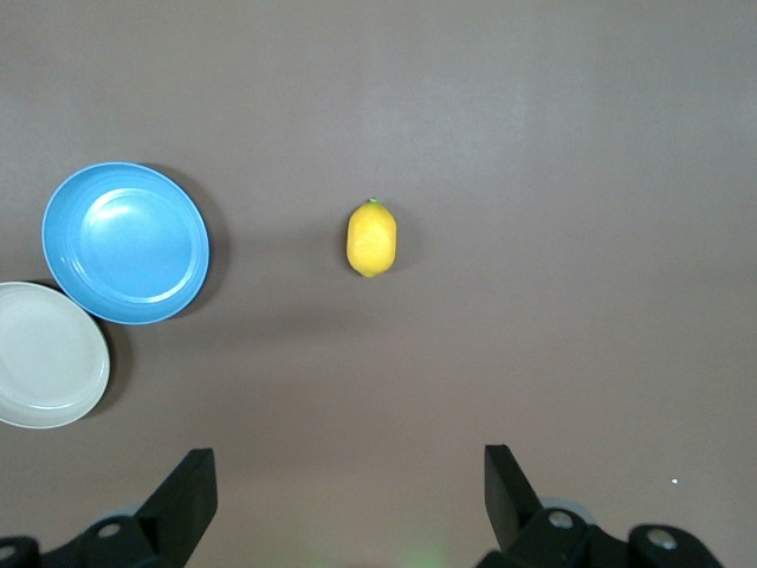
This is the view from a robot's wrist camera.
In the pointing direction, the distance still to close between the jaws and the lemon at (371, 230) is 36.8 cm.
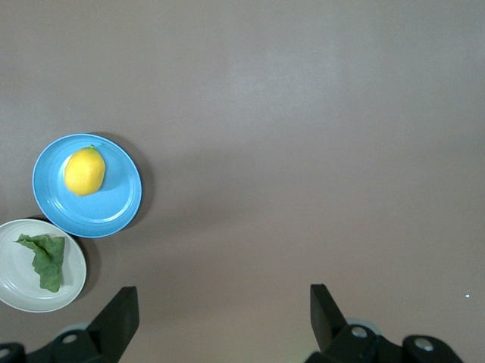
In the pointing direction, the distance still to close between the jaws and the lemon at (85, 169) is 34.0 cm.
